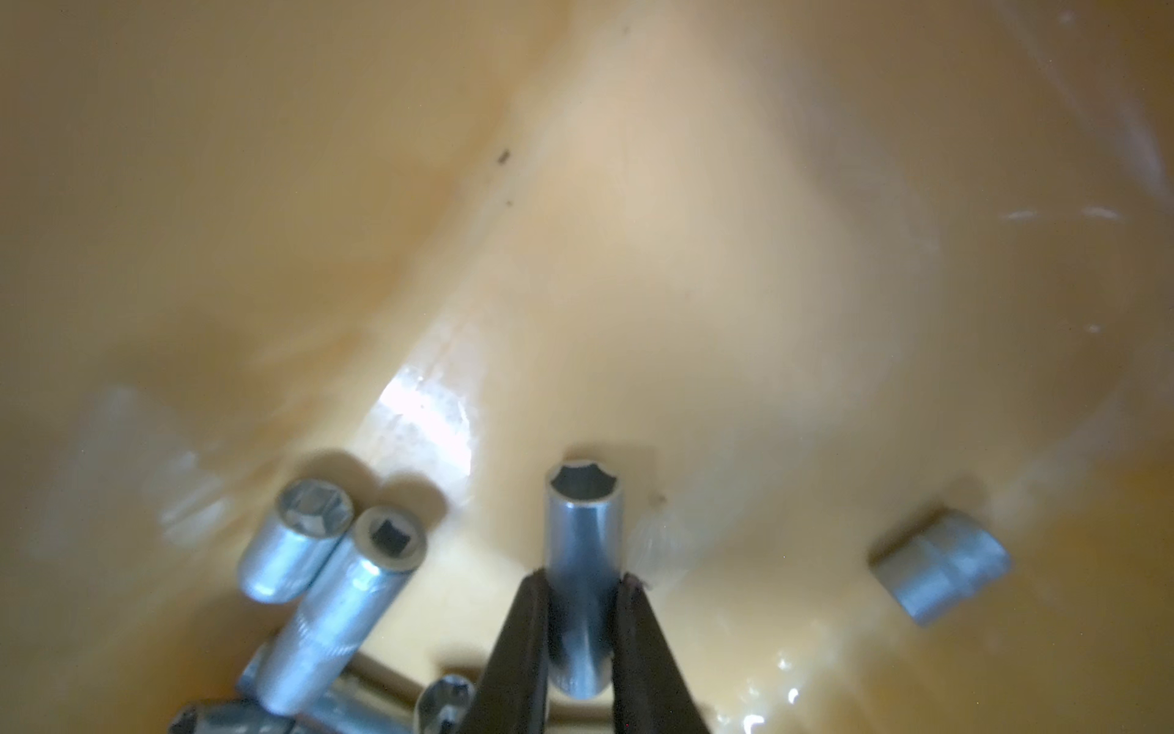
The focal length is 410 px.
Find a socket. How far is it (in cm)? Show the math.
Position in the image: (581, 540)
Endpoints: (548, 580), (617, 581)
Span in pixels = √((617 - 548)² + (581 - 580)²) = 69 px
Actual span ≈ 1.5 cm
Depth = focal length × actual span / span in pixels = 410 × 1.5 / 69 = 8.9 cm
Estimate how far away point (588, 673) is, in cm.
9.0
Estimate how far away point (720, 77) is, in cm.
7.3
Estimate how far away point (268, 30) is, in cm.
7.1
